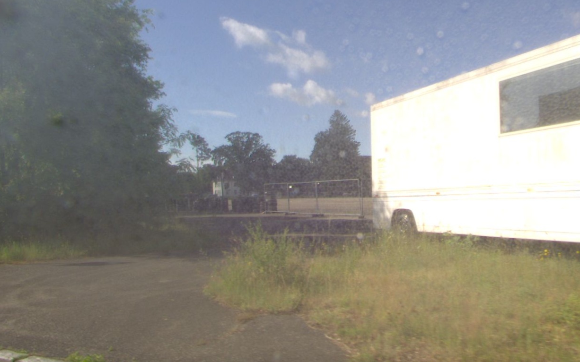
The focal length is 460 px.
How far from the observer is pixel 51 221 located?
41.8 feet

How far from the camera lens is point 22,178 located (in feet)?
39.7

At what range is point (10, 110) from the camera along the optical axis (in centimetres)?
1239

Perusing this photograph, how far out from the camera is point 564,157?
24.0 feet

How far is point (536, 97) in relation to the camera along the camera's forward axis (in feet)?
32.2

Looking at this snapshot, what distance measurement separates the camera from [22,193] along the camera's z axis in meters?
12.0

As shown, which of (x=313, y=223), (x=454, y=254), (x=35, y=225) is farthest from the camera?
(x=313, y=223)

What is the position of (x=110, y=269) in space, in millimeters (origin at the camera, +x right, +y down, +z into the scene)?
(-3304, 1600, 9127)

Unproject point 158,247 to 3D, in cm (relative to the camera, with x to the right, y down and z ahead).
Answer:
(-331, 166, 1238)

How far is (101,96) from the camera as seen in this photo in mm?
14512

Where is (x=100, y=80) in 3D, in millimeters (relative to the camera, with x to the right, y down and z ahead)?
(-4934, -2553, 13049)

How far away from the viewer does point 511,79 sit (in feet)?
27.5

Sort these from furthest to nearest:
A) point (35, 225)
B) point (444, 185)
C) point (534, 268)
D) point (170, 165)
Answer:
point (170, 165)
point (35, 225)
point (444, 185)
point (534, 268)

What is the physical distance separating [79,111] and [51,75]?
210cm

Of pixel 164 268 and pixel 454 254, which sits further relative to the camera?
pixel 164 268

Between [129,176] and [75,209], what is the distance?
163cm

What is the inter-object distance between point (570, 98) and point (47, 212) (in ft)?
43.4

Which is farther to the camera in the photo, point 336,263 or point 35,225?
point 35,225

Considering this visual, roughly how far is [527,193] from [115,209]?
34.3 ft

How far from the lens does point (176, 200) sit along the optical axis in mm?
14763

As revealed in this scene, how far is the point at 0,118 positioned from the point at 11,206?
272 cm

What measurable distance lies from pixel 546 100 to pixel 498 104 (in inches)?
95.2

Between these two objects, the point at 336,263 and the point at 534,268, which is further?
the point at 336,263
